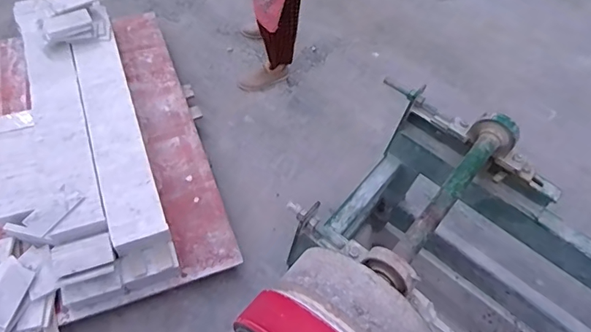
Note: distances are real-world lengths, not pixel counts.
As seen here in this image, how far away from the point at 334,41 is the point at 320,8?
233mm

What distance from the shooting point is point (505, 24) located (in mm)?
2258

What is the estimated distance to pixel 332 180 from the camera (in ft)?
5.324

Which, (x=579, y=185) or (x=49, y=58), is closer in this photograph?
(x=49, y=58)

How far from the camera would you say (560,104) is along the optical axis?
1893 mm

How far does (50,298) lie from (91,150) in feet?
1.407

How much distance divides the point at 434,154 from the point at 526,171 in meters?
0.204

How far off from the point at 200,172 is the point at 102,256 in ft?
1.452

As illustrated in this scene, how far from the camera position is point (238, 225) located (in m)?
1.511

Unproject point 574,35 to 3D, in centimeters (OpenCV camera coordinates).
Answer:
(136.6, -64.7, 227.8)

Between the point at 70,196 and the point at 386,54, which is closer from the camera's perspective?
the point at 70,196

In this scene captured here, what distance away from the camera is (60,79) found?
4.607 feet

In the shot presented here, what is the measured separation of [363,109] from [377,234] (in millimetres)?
553

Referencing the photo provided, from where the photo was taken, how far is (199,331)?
131.2 cm

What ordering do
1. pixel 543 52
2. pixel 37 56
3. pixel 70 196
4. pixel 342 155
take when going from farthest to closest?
pixel 543 52 > pixel 342 155 > pixel 37 56 > pixel 70 196

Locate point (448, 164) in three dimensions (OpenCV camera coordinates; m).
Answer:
(0.376, -0.005, 1.131)

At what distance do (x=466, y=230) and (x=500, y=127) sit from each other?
2.246ft

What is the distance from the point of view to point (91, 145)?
128.8 centimetres

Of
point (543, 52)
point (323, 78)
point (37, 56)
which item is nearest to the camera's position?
point (37, 56)

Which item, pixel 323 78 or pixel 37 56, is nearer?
pixel 37 56

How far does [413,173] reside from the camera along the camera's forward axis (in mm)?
1259

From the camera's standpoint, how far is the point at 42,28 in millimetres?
1451

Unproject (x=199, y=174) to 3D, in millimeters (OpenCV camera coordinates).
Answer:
(-330, 27, 1481)
